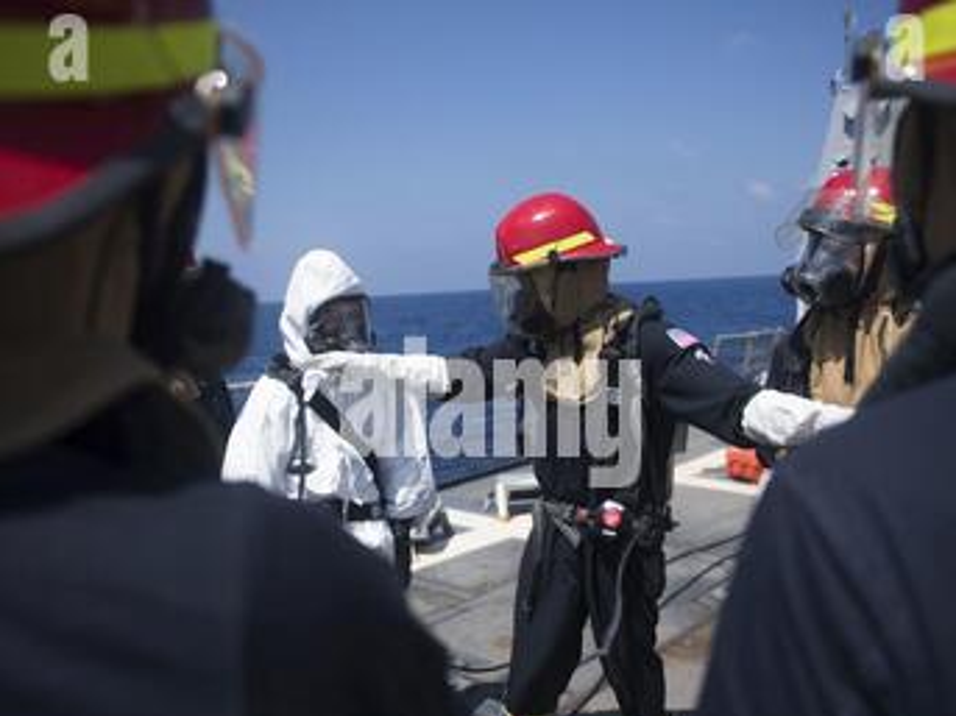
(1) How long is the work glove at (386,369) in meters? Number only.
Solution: 0.38
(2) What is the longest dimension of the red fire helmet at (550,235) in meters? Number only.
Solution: 0.30
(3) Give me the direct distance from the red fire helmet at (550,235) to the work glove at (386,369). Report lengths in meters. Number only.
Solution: 0.54
